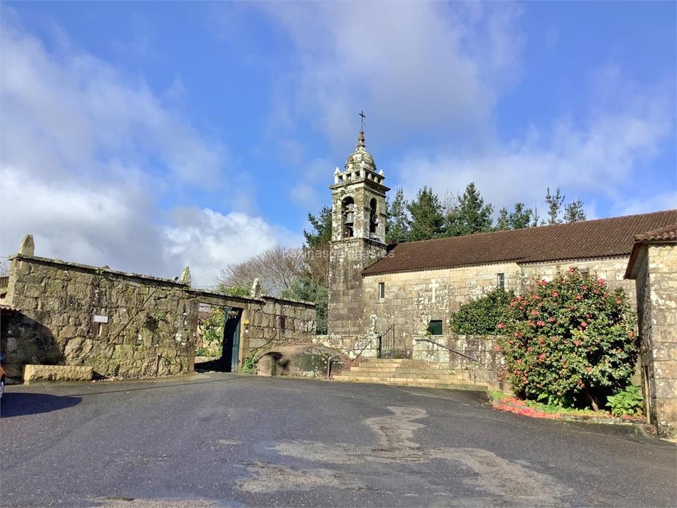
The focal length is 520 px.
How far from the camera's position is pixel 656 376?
9875mm

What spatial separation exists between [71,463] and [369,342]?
17.2 metres

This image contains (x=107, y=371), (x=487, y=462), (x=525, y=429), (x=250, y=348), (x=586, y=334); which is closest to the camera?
(x=487, y=462)

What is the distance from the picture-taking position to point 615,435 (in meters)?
9.67

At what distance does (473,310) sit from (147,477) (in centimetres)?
1962

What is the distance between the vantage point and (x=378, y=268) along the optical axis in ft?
90.3

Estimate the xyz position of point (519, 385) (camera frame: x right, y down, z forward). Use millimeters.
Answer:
(4660, 3387, 13445)

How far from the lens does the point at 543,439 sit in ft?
29.3

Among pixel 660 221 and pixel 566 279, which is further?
pixel 660 221

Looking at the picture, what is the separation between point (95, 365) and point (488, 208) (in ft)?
110

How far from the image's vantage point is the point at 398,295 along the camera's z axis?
26188 mm

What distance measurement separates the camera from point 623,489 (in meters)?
6.10

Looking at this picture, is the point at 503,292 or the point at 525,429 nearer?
the point at 525,429

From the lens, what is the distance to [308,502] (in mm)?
4992

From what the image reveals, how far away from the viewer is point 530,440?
28.7 feet

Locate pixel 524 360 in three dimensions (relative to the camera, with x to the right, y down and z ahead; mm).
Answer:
(4695, 2677, 13211)

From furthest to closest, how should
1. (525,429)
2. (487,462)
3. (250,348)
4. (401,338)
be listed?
(401,338) > (250,348) > (525,429) > (487,462)

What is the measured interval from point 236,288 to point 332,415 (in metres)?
24.8

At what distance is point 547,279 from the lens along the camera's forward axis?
21.7 meters

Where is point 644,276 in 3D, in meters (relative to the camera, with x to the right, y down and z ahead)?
(6.46, 0.47, 11.03)

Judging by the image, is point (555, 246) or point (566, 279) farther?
point (555, 246)

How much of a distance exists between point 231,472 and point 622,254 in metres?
18.8

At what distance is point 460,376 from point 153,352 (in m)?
10.1
